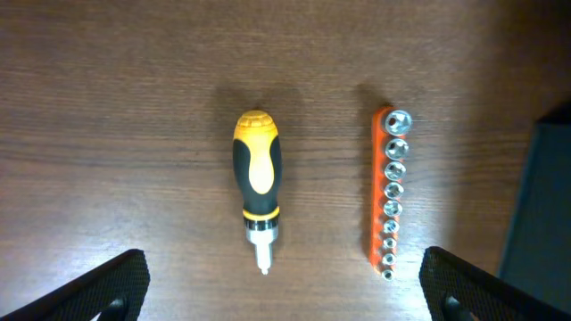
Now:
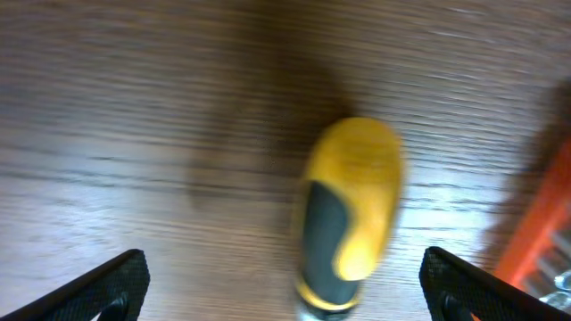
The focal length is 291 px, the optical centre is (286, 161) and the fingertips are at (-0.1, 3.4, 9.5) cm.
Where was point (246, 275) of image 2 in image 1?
[218, 222]
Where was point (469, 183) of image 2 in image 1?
[332, 146]
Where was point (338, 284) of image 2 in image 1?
[259, 199]
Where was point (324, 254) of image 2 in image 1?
[246, 179]
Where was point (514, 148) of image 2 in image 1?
[348, 124]
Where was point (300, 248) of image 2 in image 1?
[236, 181]
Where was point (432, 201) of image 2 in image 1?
[316, 160]
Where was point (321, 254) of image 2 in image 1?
[244, 178]
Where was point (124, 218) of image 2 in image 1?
[142, 187]
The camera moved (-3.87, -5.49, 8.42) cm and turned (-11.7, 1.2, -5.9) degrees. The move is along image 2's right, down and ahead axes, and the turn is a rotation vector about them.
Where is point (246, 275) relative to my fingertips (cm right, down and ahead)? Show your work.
Match in image 1: (218, 222)
Lens distortion: small
With the camera's turn undone = (218, 222) rotated by (11.7, -1.2, 5.9) degrees = (210, 154)
Shift in y = 154 - 275 = -121 px
Pixels from centre = 154 - 161 = -7 px
Depth = (focal length * move down - pixels from centre * move ahead) / shift = (291 * (-5.49) - (-7) * 8.42) / (-121) = (-1597.59 - (-58.94)) / (-121) = -1538.65 / (-121) = 12.7 cm
Right of the camera = (x - centre x) * depth / focal length = (246 - 286) * 12.7 / 291 = -1.7 cm
Down from the camera = (y - centre y) * depth / focal length = (275 - 161) * 12.7 / 291 = 5.0 cm
From the fingertips = (right, down, depth) - fingertips = (-1.7, 5.0, 12.7) - (-0.1, 3.4, 9.5) = (-1.6, 1.6, 3.2) cm
Between the fingers? no
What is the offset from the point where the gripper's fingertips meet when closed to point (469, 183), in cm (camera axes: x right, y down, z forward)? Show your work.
Match in image 1: (332, 146)
Lens distortion: small
With the camera's turn undone = (332, 146) rotated by (11.7, -1.2, 5.9) degrees = (332, 90)
Shift in x = 332 - 469 = -137 px
Pixels from centre = 332 - 286 = 46 px
Depth = (focal length * move right - pixels from centre * move ahead) / shift = (291 * (-3.87) - 46 * 8.42) / (-137) = (-1126.17 - 387.32) / (-137) = -1513.49 / (-137) = 11.0 cm
Right of the camera = (x - centre x) * depth / focal length = (469 - 286) * 11.0 / 291 = 6.9 cm
Down from the camera = (y - centre y) * depth / focal length = (183 - 161) * 11.0 / 291 = 0.8 cm
From the fingertips = (right, down, depth) - fingertips = (6.9, 0.8, 11.0) - (-0.1, 3.4, 9.5) = (7.0, -2.6, 1.5) cm
Between the fingers? no
